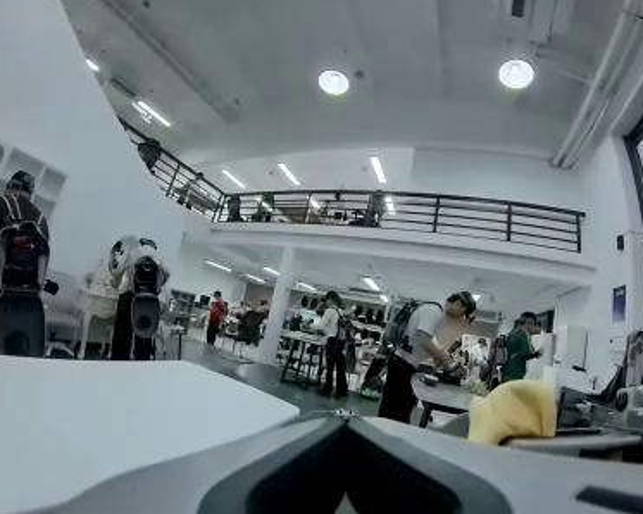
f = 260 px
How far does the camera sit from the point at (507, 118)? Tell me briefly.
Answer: Its depth is about 418 cm.
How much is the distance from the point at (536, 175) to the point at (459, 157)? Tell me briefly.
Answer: Somewhere around 154 cm.
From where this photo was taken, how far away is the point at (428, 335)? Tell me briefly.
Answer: Somewhere near 194 cm.
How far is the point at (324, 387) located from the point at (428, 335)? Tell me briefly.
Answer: They're about 234 cm apart.
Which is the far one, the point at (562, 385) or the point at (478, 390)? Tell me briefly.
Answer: The point at (562, 385), it's more distant.
